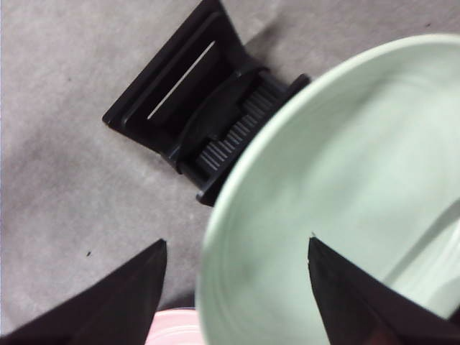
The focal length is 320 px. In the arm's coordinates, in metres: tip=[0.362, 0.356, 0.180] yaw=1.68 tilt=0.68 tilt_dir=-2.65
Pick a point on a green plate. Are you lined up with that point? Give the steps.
Green plate: pixel (353, 165)
Going straight down, the gripper lands at: (252, 250)
Error right in the image ≈ 0.047 m
Error up in the image ≈ 0.041 m
Image right, in the arm's axes = (cos(yaw), sin(yaw)) = (cos(1.68), sin(1.68)) = (-0.109, 0.994)
Image up, in the arm's axes = (-sin(yaw), cos(yaw)) = (-0.994, -0.109)
Move = error right · image right + error up · image up = 0.047 · (-0.109, 0.994) + 0.041 · (-0.994, -0.109) = (-0.046, 0.042) m
Target = tip + move = (0.362, 0.356) + (-0.046, 0.042) = (0.316, 0.398) m
Length of the move = √((-0.046)² + 0.042²) = 0.062 m
Lined up (within 0.02 m)? 0.062 ≥ 0.02, so no
